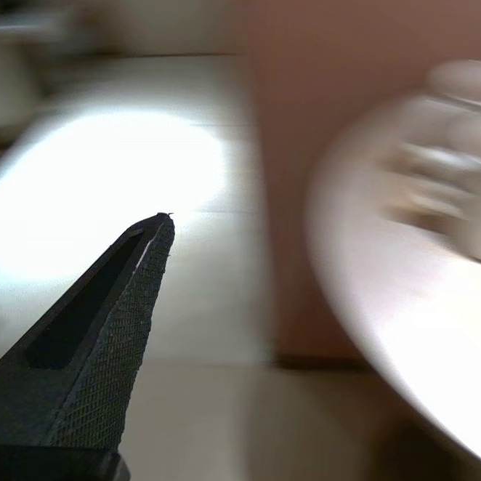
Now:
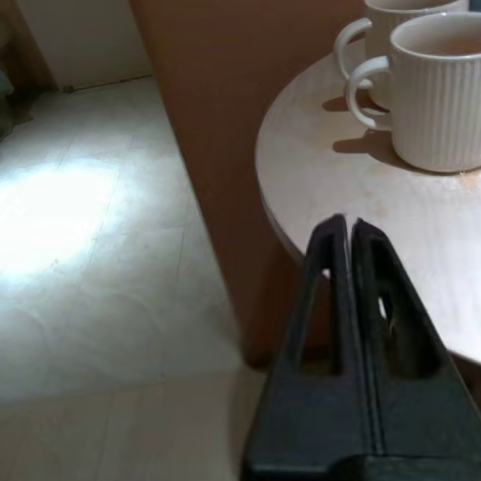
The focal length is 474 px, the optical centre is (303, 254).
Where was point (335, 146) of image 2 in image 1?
[390, 211]
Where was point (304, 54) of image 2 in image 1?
[370, 91]
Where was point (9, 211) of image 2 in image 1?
[55, 169]
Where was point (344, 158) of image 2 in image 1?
[400, 226]
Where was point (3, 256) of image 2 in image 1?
[44, 214]
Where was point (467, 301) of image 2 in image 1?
out of view
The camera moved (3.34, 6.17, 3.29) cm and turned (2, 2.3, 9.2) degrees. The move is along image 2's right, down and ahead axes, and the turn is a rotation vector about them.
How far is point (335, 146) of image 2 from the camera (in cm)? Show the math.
Match in image 1: (390, 211)
Lens distortion: small
Corrected for the turn = (390, 211) rotated by (-2, -2.3, -9.2) degrees = (364, 216)
Shift in y = 216 - 146 = 70 px
Pixels from centre = 216 - 254 = -38 px
Depth = (focal length * move down - pixels from centre * move ahead) / shift = (474 * 6.17 - (-38) * 3.29) / 70 = (2924.58 - (-125.02)) / 70 = 3049.6 / 70 = 43.6 cm
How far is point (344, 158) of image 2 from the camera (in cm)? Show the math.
Match in image 1: (400, 226)
Lens distortion: small
Corrected for the turn = (400, 226) rotated by (-2, -2.3, -9.2) degrees = (376, 229)
Shift in y = 229 - 158 = 71 px
Pixels from centre = 229 - 254 = -25 px
Depth = (focal length * move down - pixels from centre * move ahead) / shift = (474 * 6.17 - (-25) * 3.29) / 71 = (2924.58 - (-82.25)) / 71 = 3006.83 / 71 = 42.3 cm
